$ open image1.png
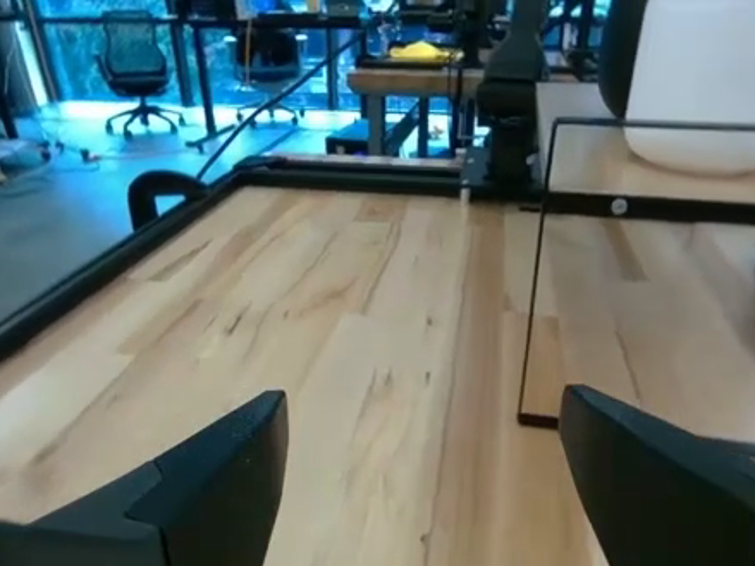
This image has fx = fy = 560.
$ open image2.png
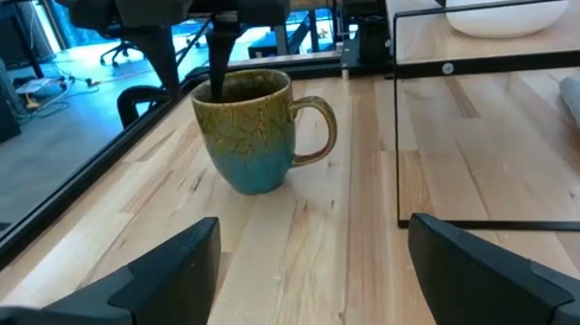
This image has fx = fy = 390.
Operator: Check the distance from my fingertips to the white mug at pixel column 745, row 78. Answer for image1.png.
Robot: 276 millimetres
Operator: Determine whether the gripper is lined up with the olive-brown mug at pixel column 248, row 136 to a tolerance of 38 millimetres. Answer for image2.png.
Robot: no
